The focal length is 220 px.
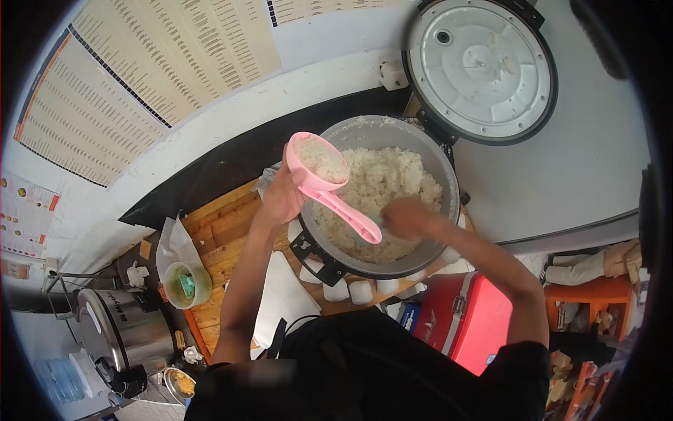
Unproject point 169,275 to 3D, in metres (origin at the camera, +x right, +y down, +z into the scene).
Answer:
(-0.586, 0.212, 0.612)

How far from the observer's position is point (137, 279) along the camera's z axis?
0.641 meters

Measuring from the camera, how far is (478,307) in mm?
433

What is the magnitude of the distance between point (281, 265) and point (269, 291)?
0.329 feet

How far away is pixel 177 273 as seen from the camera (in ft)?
2.138

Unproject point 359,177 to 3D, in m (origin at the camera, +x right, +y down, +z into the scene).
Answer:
(0.086, -0.111, 0.591)

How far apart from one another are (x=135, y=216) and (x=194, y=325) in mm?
492

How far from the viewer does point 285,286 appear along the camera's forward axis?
678 millimetres

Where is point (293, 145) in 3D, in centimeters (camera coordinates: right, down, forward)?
(-4.6, -9.5, 26.9)

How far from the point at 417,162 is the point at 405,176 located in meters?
0.049

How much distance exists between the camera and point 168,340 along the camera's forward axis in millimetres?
567

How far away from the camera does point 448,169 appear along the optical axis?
0.436m

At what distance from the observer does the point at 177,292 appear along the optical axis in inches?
26.24

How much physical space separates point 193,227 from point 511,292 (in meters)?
1.004

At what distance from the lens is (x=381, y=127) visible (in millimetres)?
473

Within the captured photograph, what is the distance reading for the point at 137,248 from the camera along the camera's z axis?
0.711m

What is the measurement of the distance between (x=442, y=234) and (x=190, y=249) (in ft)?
2.738

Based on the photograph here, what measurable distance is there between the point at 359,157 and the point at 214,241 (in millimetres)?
598
